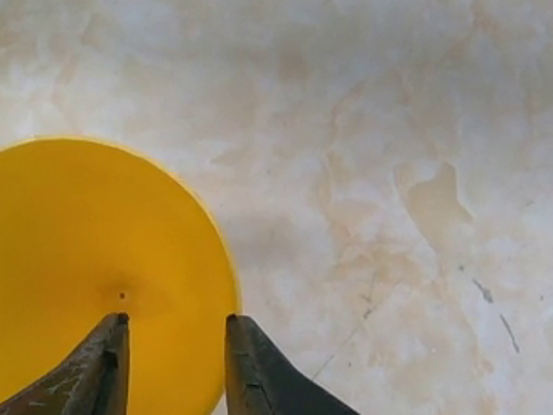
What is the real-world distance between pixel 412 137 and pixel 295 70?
0.066 metres

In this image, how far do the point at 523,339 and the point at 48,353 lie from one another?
0.227 meters

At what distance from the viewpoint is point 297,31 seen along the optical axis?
1.096ft

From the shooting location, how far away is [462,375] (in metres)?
0.323

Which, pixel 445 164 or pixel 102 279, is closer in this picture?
pixel 102 279

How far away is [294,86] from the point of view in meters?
0.331

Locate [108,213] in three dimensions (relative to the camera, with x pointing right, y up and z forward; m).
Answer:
(-0.049, -0.002, 0.189)

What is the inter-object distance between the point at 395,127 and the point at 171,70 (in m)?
0.114

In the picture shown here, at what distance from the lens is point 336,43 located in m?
0.335

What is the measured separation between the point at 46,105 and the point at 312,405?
26.9 cm

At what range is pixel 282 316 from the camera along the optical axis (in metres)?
0.319

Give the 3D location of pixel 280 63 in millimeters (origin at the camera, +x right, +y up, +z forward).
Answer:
(1, 71, 332)

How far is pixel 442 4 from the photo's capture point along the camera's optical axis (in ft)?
1.120

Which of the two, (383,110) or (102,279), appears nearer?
(102,279)

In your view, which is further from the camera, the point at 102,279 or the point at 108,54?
the point at 108,54

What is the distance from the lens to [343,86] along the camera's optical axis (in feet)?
1.093

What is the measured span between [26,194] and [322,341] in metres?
0.184

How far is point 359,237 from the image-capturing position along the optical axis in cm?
32.6

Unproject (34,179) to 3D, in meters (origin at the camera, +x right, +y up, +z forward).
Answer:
(-0.064, 0.007, 0.170)

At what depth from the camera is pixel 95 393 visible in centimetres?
9.7

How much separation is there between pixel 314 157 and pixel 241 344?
216 mm
